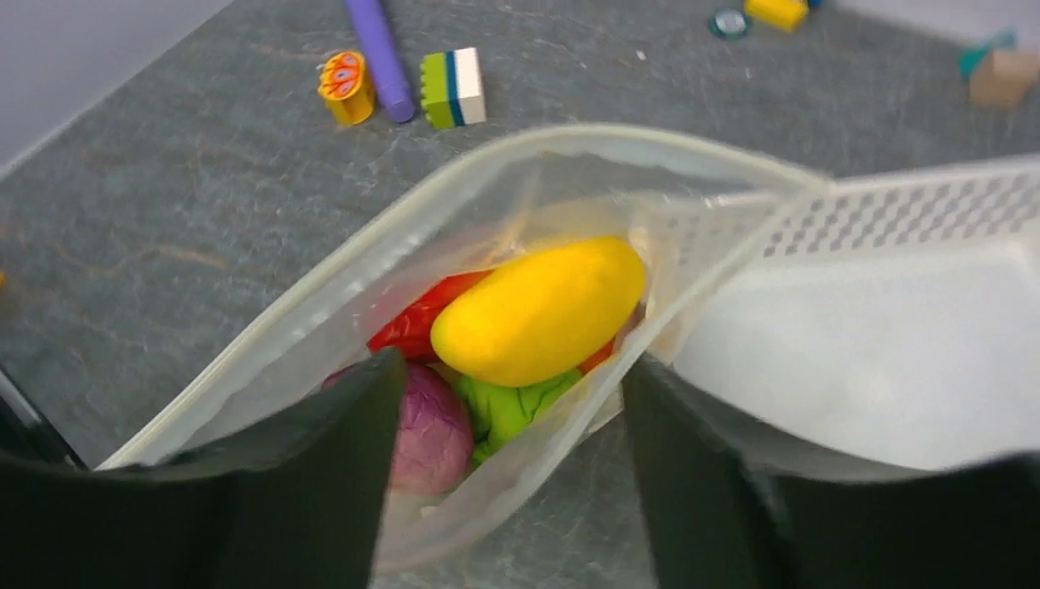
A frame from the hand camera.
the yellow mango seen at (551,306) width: 6.0 cm.
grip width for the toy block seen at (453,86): 5.3 cm.
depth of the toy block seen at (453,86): 46.2 cm.
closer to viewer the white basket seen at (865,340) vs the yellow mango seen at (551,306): The yellow mango.
